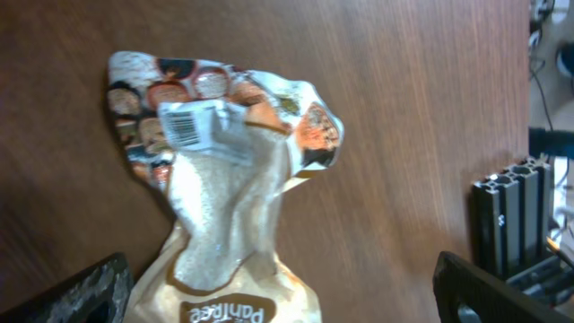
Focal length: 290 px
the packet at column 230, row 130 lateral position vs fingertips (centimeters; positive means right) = -3.0
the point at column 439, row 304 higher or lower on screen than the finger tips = lower
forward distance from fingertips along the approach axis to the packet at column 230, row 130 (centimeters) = 7.7
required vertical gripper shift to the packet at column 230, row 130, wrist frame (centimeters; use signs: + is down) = -2.1
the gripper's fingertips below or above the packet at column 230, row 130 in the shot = below
